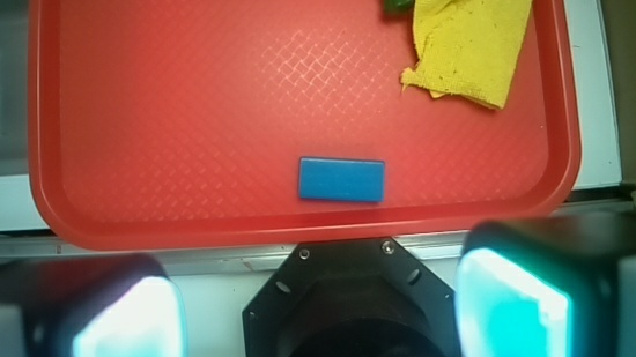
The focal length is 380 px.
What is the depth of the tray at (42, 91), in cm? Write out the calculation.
Actual size ≈ 41.3 cm
Edge pixels: (28, 61), (567, 38)
Apparent size = √((567 - 28)² + (61 - 38)²) = 539 px
Depth = focal length · actual size / apparent size = 380 · 41.3 / 539 = 29.1 cm
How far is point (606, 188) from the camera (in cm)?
29.3
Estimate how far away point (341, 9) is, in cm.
29.3
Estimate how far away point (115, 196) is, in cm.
28.3
